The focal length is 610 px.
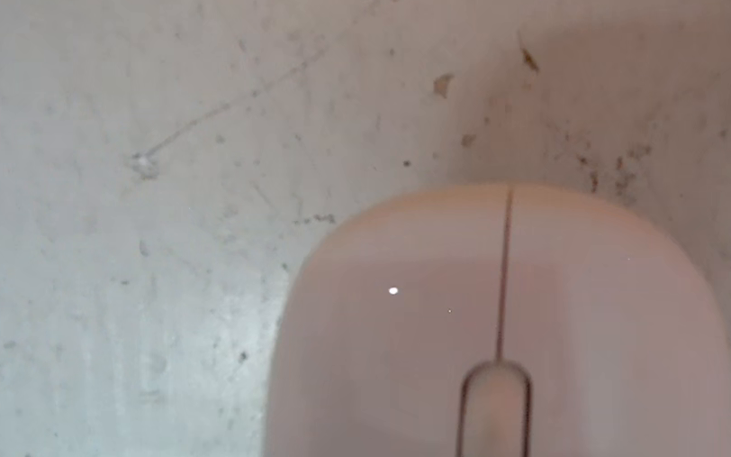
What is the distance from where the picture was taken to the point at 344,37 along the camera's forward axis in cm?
10.7

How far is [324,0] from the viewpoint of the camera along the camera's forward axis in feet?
0.348

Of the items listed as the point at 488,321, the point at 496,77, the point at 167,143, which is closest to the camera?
the point at 488,321

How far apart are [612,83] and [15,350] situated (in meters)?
0.128

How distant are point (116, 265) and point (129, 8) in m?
0.045

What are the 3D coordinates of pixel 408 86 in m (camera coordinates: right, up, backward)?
(0.008, 0.022, -0.105)

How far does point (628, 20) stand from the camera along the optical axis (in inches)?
3.67

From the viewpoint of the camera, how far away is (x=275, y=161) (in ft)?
0.383

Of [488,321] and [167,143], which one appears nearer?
[488,321]

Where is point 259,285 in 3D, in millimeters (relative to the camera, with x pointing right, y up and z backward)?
(-19, -11, -125)

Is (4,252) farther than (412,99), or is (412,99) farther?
(4,252)

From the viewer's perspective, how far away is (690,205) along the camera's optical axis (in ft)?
0.321

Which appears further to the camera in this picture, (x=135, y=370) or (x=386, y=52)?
(x=135, y=370)

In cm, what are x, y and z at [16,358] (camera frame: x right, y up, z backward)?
(-6.9, -2.5, -14.3)

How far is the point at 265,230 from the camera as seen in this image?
121 millimetres

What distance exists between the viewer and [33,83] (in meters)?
0.126

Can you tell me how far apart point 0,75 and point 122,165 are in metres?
0.025

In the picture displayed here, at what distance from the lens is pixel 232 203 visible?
0.122 m

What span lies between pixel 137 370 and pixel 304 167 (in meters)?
0.056

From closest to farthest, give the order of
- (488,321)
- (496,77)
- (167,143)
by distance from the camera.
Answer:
(488,321) < (496,77) < (167,143)

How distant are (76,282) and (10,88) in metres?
0.035

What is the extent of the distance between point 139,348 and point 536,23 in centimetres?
9.8

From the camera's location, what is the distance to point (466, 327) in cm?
7.4
